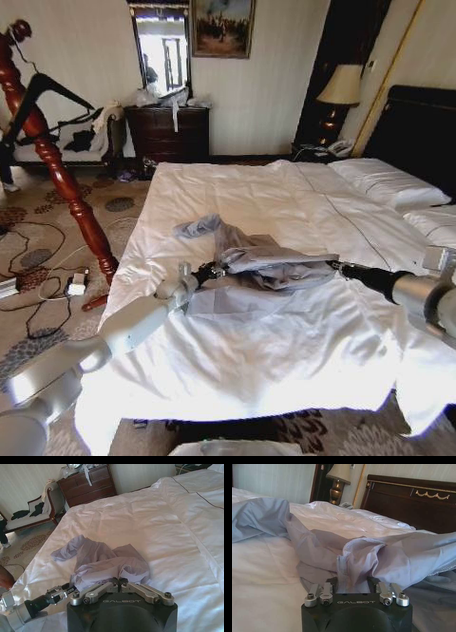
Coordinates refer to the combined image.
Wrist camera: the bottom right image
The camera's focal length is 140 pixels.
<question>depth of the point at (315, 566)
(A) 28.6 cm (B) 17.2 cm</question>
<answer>A</answer>
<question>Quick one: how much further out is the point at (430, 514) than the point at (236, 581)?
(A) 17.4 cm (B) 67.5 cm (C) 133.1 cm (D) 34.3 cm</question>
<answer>C</answer>
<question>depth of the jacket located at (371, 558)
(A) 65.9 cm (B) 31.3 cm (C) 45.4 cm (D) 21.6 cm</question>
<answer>D</answer>
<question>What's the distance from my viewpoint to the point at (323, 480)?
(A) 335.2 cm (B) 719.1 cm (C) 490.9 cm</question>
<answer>A</answer>
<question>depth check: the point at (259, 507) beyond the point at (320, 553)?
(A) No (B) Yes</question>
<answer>B</answer>
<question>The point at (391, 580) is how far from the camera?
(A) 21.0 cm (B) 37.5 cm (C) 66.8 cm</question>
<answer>A</answer>
